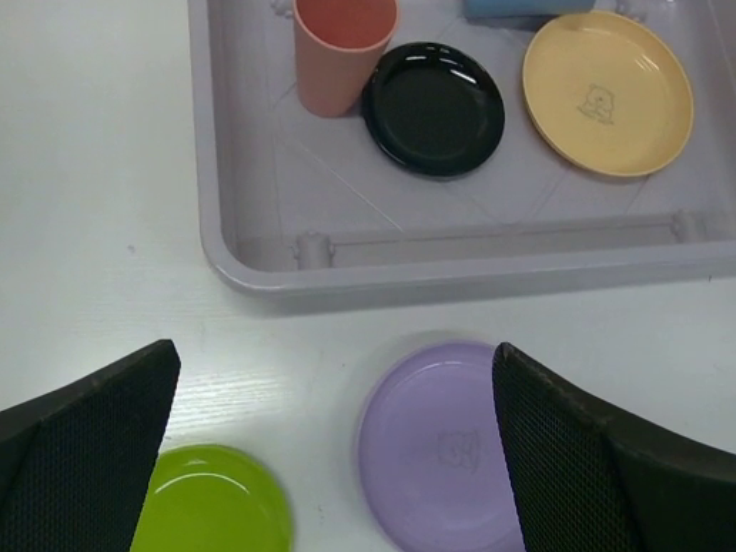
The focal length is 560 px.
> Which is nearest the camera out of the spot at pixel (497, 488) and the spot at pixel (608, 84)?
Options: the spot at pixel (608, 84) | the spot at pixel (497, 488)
the spot at pixel (497, 488)
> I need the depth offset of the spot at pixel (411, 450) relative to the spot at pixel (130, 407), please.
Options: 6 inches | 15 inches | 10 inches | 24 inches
15 inches
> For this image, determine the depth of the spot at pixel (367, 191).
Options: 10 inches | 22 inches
22 inches
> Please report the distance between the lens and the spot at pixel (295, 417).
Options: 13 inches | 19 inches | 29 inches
19 inches
